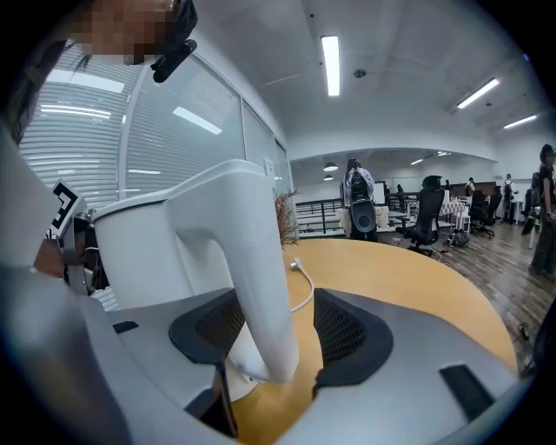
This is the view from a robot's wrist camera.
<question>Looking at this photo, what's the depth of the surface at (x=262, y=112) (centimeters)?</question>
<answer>175.1</answer>
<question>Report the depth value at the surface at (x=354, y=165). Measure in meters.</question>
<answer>1.814</answer>
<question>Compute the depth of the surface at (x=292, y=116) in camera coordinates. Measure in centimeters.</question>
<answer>297.4</answer>
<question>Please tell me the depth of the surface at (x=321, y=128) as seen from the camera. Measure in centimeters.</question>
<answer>284.5</answer>
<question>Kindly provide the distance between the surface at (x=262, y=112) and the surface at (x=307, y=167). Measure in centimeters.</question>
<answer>319.0</answer>
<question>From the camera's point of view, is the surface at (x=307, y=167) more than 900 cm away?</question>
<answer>no</answer>
